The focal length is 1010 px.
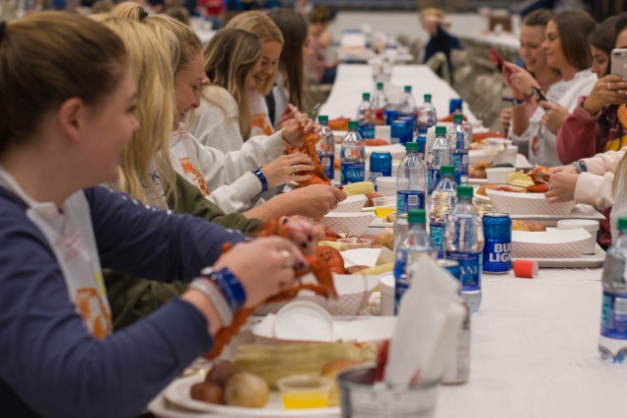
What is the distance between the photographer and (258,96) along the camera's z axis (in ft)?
14.7

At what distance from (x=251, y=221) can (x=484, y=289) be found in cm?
59

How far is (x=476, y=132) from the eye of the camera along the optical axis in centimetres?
492

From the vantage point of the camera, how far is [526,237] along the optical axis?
103 inches

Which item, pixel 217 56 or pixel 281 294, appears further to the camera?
pixel 217 56

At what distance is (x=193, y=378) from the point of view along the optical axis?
1.60 meters

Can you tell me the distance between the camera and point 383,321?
1.87m

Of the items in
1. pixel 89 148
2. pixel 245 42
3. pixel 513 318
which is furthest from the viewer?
pixel 245 42

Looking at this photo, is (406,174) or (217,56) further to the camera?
(217,56)

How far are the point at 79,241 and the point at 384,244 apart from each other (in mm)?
1122

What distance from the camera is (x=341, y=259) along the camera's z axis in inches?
89.6

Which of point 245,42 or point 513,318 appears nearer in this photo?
point 513,318

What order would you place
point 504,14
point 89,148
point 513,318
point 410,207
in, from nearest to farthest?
point 89,148
point 513,318
point 410,207
point 504,14

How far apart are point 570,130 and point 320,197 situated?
1.60 metres

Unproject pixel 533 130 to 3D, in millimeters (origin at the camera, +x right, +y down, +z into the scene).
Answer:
(1083, -386, 4936)

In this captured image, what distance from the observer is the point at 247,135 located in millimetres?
4415

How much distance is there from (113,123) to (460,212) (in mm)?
895

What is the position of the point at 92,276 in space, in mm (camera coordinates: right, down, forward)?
(-357, 109, 1642)

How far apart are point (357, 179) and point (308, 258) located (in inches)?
77.9

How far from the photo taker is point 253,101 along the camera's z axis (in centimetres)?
447

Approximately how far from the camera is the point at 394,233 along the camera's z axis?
2.54 meters

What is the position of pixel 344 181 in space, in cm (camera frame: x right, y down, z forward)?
(11, -10, 363)

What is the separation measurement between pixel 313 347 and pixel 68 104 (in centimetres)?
54
